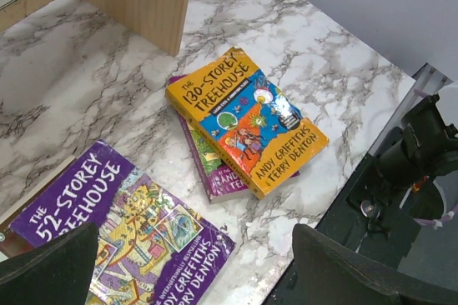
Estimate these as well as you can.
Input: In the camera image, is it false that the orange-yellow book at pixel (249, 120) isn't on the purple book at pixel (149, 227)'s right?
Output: yes
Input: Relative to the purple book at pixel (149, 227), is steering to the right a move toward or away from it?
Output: away from
